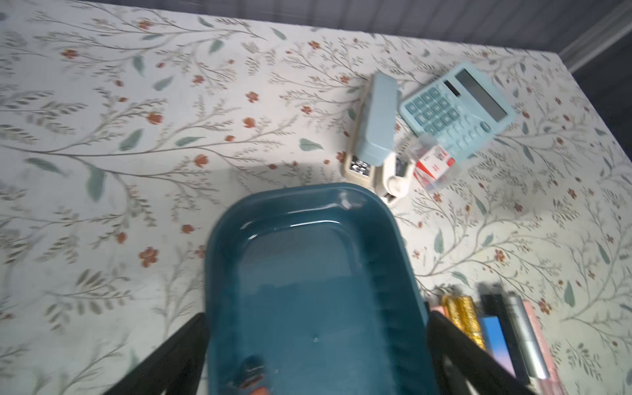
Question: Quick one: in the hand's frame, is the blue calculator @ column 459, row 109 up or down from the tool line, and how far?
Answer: 4.8 centimetres up

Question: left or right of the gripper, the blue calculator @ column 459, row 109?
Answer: right

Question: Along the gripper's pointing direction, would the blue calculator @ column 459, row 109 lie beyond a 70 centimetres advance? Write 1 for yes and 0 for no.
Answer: 0

